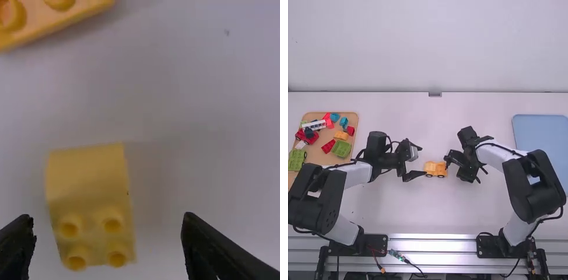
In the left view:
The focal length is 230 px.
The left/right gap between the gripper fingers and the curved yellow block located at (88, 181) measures 7 mm left.
